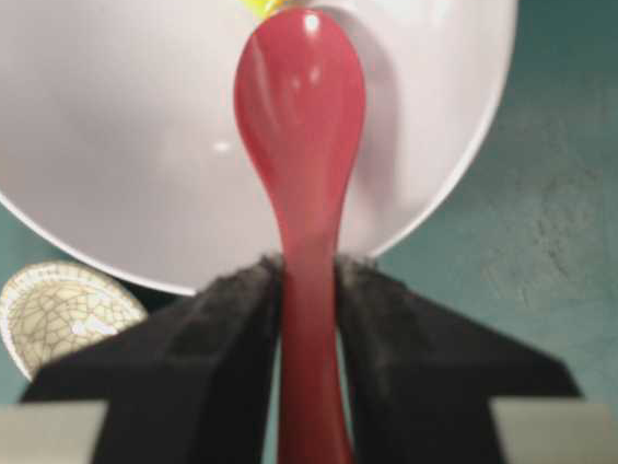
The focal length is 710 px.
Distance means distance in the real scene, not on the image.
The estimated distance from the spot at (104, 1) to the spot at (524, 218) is 6.3 in.
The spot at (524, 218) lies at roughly 10.2 in from the camera.
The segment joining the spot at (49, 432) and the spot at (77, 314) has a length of 9.5 in.
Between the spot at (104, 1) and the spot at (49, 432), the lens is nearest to the spot at (49, 432).
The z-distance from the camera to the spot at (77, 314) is 11.9 in.
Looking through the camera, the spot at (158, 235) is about 8.5 in away.
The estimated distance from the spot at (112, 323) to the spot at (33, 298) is 1.4 in.
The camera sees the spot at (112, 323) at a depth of 11.9 in.
